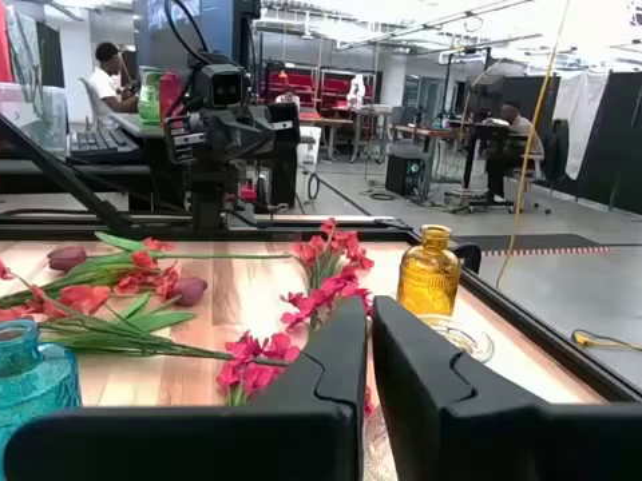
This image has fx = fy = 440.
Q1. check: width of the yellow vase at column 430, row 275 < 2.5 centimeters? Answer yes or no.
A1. no

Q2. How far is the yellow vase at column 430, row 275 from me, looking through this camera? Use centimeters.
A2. I'd estimate 44.3 centimeters.

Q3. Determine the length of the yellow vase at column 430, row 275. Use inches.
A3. close to 3.6 inches

